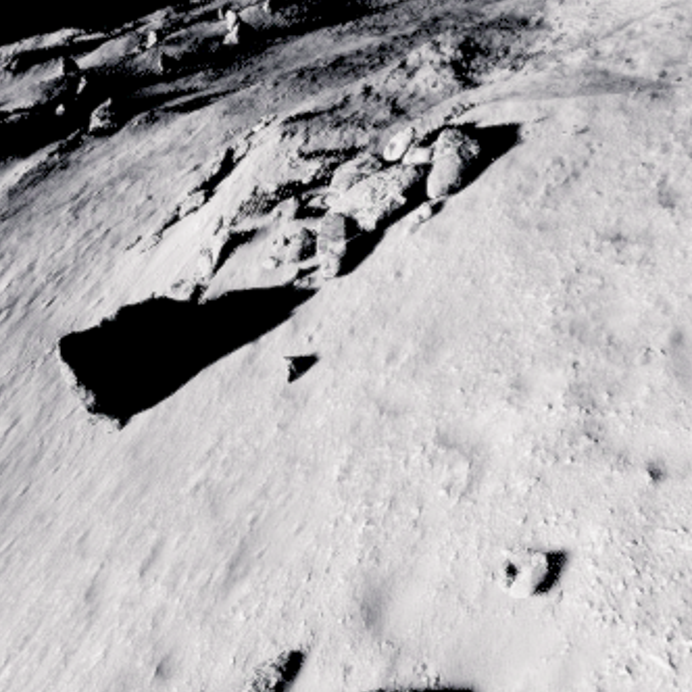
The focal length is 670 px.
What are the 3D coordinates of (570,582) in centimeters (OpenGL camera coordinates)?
(193, -198, -595)

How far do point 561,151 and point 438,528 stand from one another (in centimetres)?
837

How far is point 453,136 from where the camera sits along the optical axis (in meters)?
14.3

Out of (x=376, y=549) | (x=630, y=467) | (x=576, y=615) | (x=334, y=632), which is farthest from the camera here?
(x=376, y=549)

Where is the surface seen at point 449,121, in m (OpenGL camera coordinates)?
(2.67, 5.81, -16.48)

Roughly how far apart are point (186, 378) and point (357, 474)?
702 cm

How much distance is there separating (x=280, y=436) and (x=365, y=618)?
4404 mm

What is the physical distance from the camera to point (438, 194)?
13686 millimetres

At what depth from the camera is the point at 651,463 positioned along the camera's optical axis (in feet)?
20.9

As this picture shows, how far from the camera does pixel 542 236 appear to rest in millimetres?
10944

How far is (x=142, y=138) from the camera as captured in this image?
5069cm

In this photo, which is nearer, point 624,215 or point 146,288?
point 624,215

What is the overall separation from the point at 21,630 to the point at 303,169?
45.0 feet

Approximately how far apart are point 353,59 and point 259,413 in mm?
40853

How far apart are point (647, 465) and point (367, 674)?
10.5ft

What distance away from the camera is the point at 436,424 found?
8991 mm

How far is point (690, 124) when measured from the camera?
11.0 m

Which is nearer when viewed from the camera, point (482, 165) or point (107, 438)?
point (482, 165)

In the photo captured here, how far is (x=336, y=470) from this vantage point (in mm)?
9543

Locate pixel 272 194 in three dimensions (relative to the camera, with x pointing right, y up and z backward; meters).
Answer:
(-2.20, 4.61, -19.71)

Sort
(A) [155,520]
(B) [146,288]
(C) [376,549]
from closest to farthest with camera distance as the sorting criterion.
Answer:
1. (C) [376,549]
2. (A) [155,520]
3. (B) [146,288]

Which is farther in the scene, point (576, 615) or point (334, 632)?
point (334, 632)

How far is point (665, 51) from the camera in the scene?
45.6 ft
